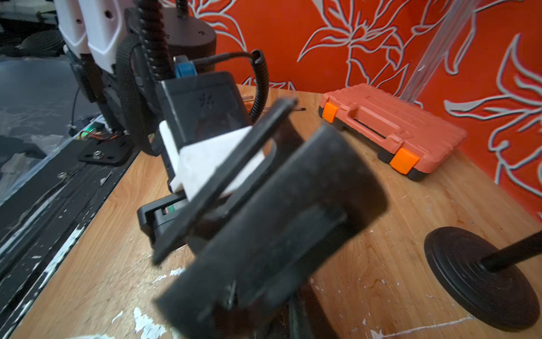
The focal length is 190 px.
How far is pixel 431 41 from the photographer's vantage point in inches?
22.25

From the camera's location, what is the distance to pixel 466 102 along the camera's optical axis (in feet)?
1.609

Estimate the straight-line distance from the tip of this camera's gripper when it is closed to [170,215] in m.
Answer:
0.074

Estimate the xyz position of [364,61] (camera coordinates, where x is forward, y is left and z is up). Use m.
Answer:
(0.603, -0.315, 0.307)

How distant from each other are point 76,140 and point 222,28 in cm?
44.3

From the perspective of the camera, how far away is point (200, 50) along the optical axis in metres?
0.135

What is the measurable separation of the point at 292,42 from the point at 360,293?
0.595m

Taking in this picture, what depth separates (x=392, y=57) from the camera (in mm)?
595

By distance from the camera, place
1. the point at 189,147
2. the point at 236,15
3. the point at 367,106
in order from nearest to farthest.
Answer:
the point at 189,147 < the point at 367,106 < the point at 236,15

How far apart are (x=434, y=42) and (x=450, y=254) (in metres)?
0.603

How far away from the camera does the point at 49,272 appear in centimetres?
20.3

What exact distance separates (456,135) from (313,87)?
1.309ft

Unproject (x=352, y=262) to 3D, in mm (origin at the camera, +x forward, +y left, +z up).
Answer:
(247, -114, -118)

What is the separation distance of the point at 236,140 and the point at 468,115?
682 mm

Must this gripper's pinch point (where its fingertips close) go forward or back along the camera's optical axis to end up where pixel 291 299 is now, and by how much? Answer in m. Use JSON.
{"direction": "back", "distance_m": 0.033}

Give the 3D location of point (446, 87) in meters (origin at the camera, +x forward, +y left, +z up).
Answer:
(0.548, -0.524, 0.210)

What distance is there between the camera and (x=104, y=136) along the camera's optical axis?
347 millimetres

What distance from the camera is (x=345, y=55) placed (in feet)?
1.936

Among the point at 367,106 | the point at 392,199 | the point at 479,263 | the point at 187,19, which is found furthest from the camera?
the point at 367,106

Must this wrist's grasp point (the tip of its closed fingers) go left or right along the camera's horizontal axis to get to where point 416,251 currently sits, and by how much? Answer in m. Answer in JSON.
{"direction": "right", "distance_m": 0.212}

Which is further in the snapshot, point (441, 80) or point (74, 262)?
point (441, 80)

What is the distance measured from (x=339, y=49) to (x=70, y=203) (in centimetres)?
70.1

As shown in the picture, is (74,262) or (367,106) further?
(367,106)

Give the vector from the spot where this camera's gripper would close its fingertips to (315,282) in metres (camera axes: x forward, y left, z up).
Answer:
(0.130, -0.059, -0.079)

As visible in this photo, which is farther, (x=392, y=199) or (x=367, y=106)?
(x=367, y=106)

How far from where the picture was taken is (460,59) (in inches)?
20.26

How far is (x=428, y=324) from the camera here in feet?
0.682
